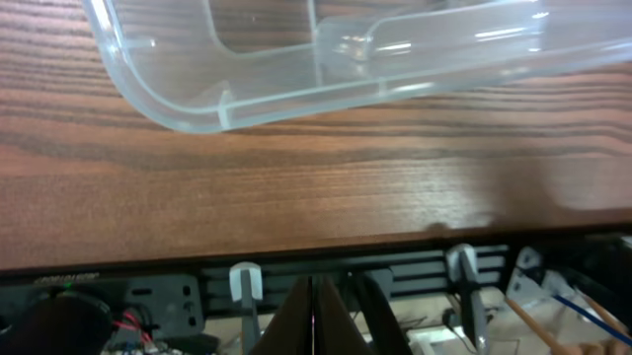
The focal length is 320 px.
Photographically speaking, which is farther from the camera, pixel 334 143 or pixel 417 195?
pixel 417 195

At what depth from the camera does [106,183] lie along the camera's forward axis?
0.806ft

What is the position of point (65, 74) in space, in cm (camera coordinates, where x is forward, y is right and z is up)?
(21.2, -16.8, 7.0)

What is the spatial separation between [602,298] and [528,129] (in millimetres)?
181

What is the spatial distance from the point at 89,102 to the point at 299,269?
209 millimetres

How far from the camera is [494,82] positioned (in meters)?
0.258

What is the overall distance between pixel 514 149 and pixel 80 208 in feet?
1.212

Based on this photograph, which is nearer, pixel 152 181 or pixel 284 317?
pixel 284 317

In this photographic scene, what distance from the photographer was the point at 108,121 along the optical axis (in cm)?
22.8

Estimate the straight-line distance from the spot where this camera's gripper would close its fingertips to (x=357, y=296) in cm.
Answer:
20.8

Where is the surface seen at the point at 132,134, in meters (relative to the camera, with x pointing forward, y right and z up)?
(0.234, -0.135, 0.032)

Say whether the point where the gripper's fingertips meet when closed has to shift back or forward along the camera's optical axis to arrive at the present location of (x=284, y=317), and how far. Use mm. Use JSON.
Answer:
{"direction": "back", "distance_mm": 27}

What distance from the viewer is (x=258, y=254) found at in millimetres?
291

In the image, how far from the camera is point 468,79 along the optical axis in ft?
0.833

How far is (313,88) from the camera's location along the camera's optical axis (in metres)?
0.239

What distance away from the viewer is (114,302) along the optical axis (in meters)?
0.246

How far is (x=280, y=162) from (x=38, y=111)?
172 millimetres

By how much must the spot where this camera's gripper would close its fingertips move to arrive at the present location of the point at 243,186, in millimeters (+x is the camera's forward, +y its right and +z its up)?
(167, -59, 27)

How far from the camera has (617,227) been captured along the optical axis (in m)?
0.344

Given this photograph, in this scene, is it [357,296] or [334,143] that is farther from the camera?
[357,296]

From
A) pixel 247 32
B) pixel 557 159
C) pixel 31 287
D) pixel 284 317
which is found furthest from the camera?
pixel 557 159

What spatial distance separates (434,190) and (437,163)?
0.027 metres

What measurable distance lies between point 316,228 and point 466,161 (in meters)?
0.146

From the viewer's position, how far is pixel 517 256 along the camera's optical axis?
0.322 meters

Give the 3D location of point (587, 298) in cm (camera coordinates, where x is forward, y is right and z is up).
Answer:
(33.2, 28.3, -12.6)

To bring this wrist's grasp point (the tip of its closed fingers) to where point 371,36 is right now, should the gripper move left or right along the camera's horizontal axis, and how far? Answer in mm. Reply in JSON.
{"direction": "right", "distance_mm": 40}

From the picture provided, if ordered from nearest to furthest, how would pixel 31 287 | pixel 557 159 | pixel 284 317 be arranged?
pixel 284 317 → pixel 31 287 → pixel 557 159
